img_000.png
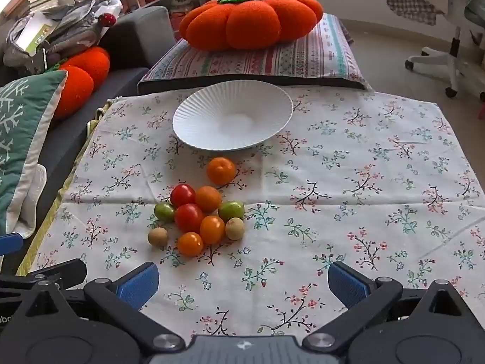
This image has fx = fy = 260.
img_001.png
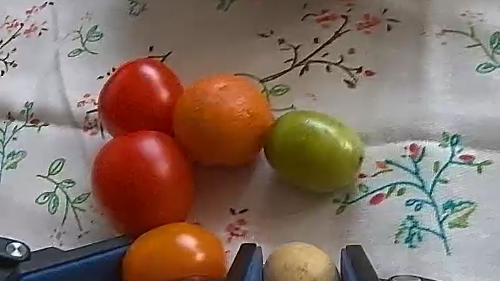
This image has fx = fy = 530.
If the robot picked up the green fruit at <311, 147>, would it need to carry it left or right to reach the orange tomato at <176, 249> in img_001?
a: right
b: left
b
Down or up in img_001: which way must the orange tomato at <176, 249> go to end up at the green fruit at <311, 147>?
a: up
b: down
a
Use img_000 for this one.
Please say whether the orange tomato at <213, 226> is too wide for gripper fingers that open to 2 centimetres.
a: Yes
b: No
a
